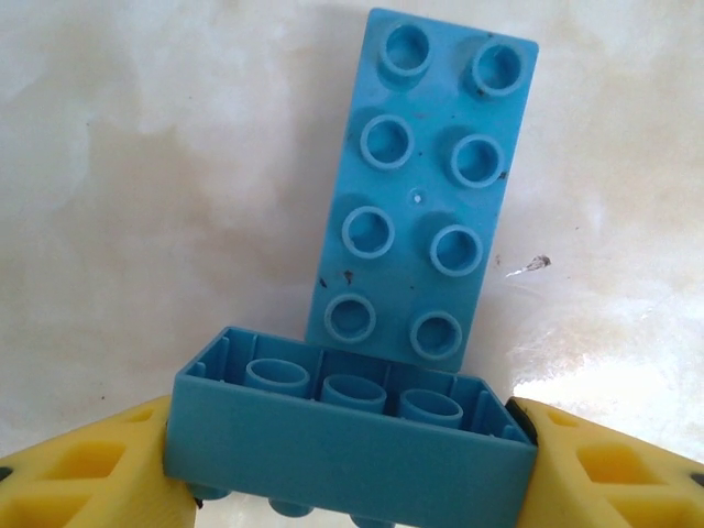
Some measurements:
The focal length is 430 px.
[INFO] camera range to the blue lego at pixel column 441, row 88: 7.8 centimetres
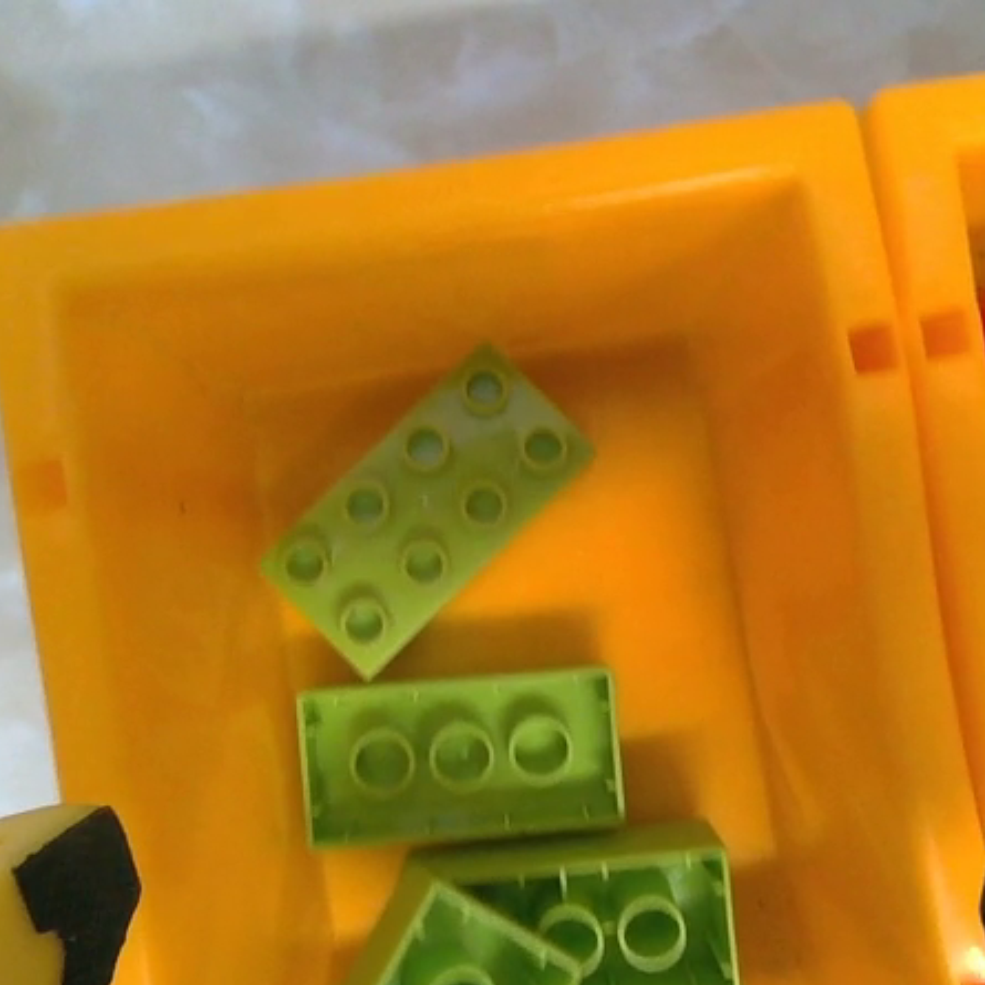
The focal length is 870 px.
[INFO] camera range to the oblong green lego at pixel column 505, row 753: 17.8 centimetres
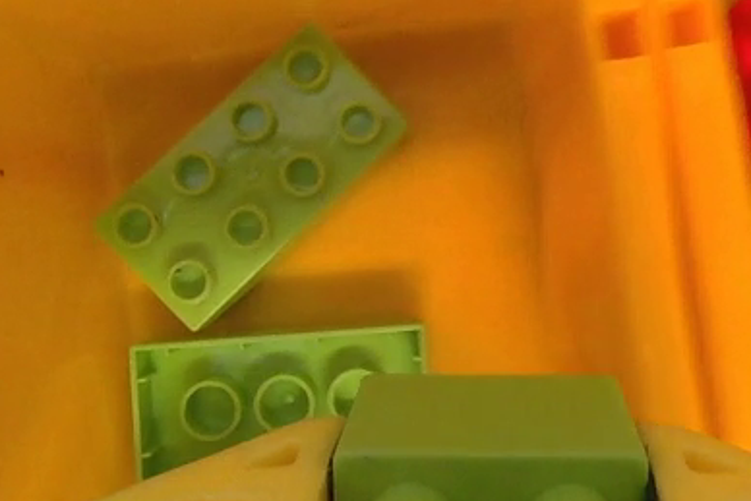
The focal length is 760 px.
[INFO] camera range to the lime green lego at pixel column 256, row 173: 16.1 centimetres
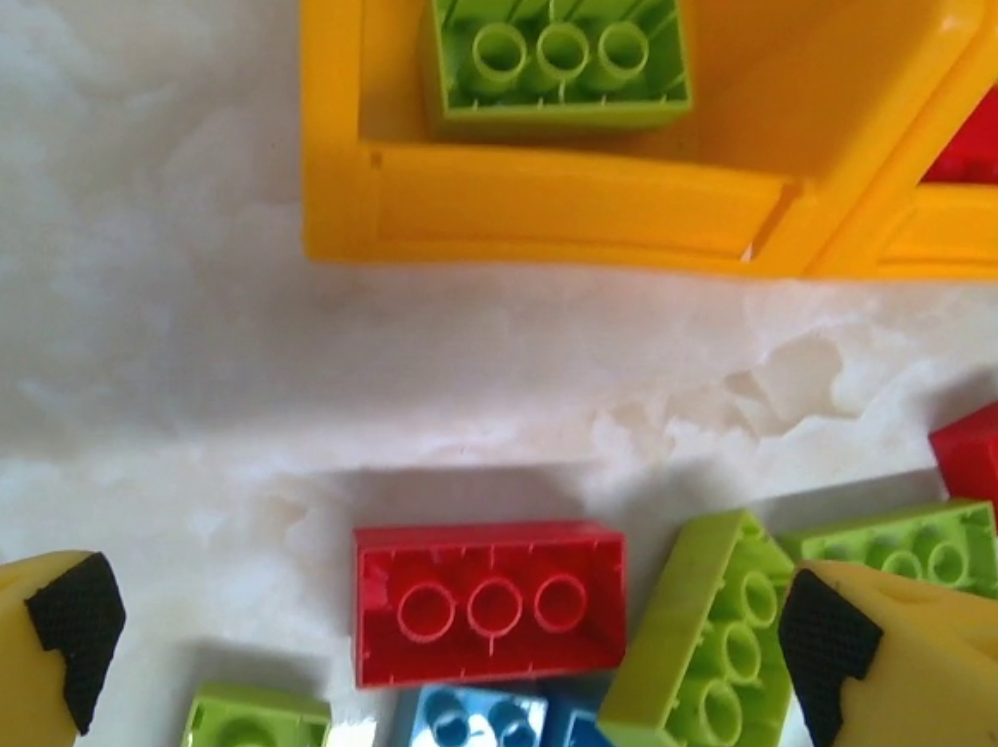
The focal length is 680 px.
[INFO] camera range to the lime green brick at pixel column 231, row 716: 15.4 centimetres
